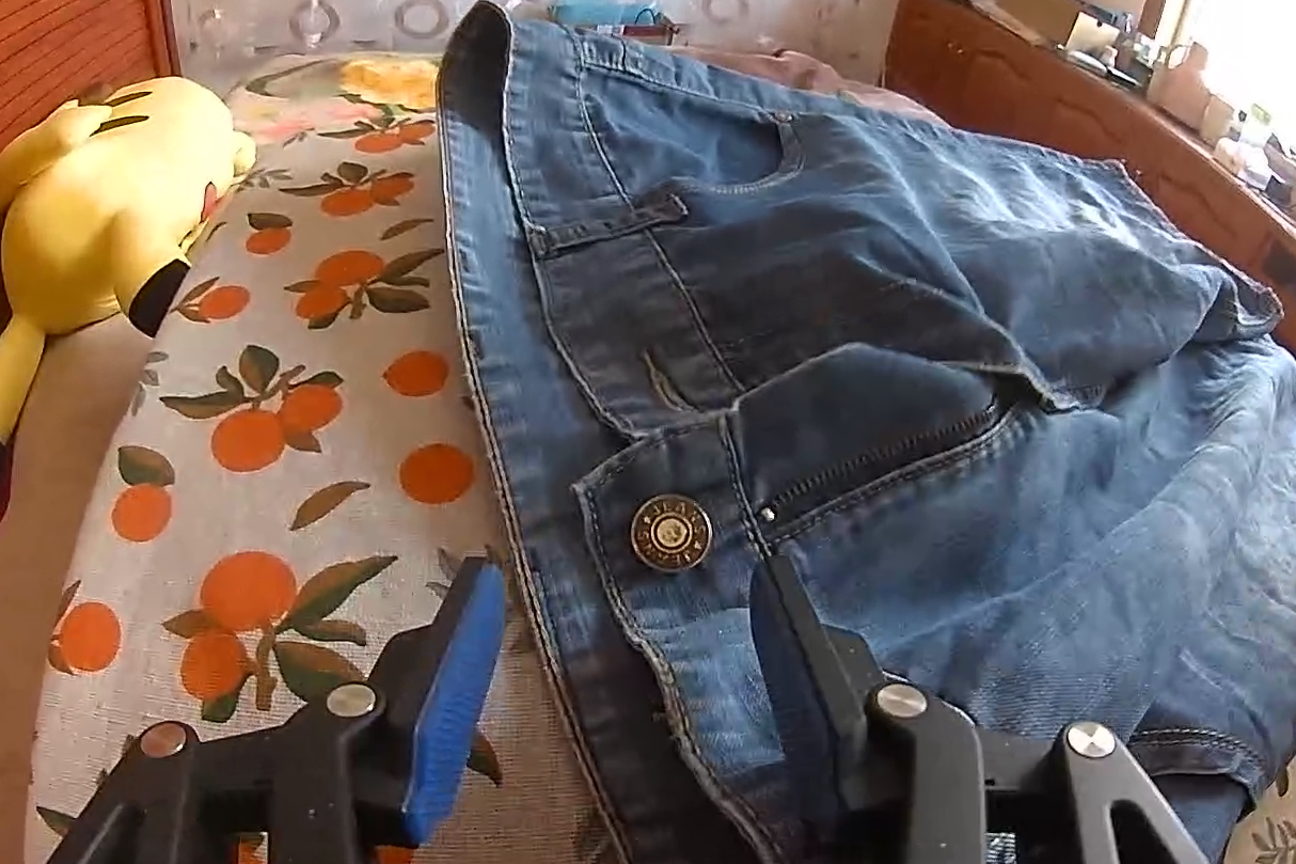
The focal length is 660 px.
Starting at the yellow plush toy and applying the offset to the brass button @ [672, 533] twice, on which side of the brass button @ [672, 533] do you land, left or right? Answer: right
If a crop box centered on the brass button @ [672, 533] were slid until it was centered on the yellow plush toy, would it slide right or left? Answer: left
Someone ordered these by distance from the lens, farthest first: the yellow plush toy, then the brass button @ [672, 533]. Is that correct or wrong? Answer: correct
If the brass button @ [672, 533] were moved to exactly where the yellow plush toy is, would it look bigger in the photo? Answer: no
